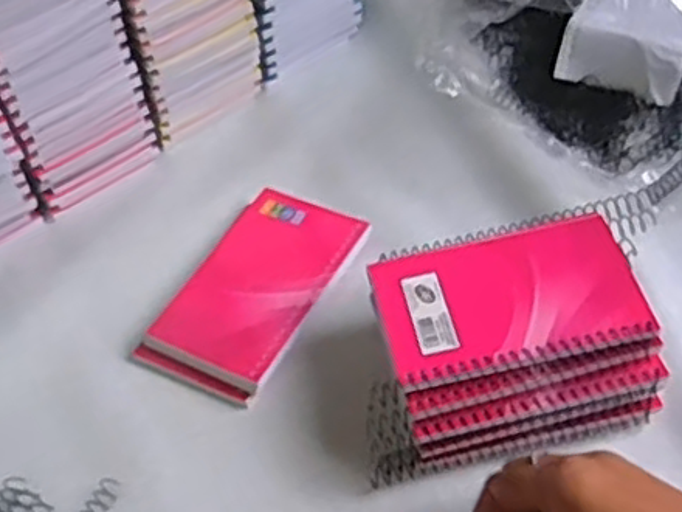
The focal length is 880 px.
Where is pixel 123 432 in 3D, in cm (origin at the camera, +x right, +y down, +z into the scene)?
(-12.0, 9.7, 48.5)

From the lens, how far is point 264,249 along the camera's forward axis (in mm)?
543

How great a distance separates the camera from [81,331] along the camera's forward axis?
0.535 meters

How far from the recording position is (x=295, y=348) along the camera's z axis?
0.498 metres

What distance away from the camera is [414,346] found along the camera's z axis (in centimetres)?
43.7

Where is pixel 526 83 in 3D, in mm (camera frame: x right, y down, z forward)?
(130, -122, 617)

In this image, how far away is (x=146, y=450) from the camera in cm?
47.8

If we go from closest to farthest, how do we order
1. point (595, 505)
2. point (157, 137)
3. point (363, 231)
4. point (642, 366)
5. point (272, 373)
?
point (595, 505) < point (642, 366) < point (272, 373) < point (363, 231) < point (157, 137)

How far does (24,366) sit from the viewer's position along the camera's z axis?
0.522 meters

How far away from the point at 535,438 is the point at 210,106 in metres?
0.340

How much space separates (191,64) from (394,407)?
0.994ft

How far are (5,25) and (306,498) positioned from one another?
31.5 centimetres

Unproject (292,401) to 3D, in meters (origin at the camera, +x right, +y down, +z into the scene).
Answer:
(-0.027, 0.080, 0.484)

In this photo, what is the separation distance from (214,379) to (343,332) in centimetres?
7.7

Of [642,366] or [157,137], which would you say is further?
[157,137]

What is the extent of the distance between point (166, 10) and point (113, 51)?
4.4 cm

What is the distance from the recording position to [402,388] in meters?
0.426

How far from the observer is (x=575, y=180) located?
55.1cm

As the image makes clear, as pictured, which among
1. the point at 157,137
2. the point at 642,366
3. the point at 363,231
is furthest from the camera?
the point at 157,137

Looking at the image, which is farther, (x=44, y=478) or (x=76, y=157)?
(x=76, y=157)

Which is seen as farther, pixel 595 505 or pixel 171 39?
pixel 171 39

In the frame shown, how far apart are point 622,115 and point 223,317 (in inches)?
11.93

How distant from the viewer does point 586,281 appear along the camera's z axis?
44.7 cm
